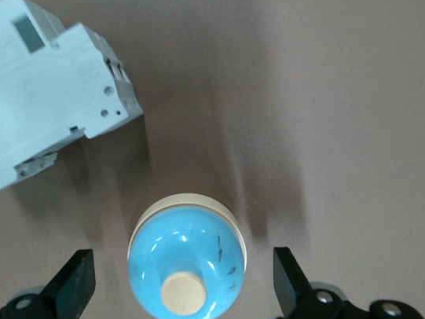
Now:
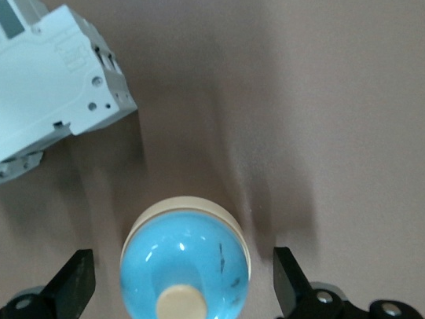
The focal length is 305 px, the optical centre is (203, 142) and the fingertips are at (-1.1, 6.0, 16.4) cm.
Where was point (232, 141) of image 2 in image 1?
[230, 143]
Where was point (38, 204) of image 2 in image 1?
[53, 199]
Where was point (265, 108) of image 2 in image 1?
[260, 111]
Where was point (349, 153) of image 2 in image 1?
[337, 154]
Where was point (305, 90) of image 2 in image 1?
[297, 96]
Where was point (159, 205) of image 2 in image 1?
[163, 201]
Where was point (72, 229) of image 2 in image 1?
[84, 223]
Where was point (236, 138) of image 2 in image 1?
[234, 140]
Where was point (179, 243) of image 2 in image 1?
[182, 235]
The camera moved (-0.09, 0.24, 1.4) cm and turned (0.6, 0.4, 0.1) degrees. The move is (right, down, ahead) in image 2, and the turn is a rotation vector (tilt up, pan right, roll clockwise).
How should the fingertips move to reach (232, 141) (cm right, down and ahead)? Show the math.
Match in image 1: (230, 143)
Lens distortion: small
Without the rotation = (230, 143) rotated by (-0.6, -0.4, -0.1) degrees = (228, 146)
Disparity in y = 146 - 141 = 5 px, too small to triangulate
Depth: about 15.0 cm
Right of the camera = (x - centre x) * depth / focal length = (232 - 203) * 15.0 / 305 = 1.4 cm
Down from the camera = (y - centre y) * depth / focal length = (141 - 142) * 15.0 / 305 = 0.0 cm
Offset = (right, down, depth) - fingertips = (1.4, 0.0, 15.0) - (-1.1, 6.0, 16.4) = (2.5, -6.0, -1.4) cm
Would the fingertips close on that exact spot? no
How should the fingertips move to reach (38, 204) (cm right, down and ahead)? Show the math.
Match in image 1: (53, 199)
Lens distortion: small
Without the rotation = (53, 199) rotated by (-0.6, -0.4, -0.1) degrees = (50, 203)
Disparity in x = 50 - 38 = 12 px
Pixels from centre = 50 - 203 = -153 px
Depth = (focal length * move right - pixels from centre * move ahead) / disparity = (305 * (-0.09) - (-153) * 1.4) / 12 = (-27.45 - (-214.2)) / 12 = 186.75 / 12 = 15.6 cm
Right of the camera = (x - centre x) * depth / focal length = (38 - 203) * 15.6 / 305 = -8.4 cm
Down from the camera = (y - centre y) * depth / focal length = (204 - 142) * 15.6 / 305 = 3.2 cm
Offset = (right, down, depth) - fingertips = (-8.4, 3.2, 15.6) - (-1.1, 6.0, 16.4) = (-7.3, -2.8, -0.8) cm
Would the fingertips close on that exact spot? no
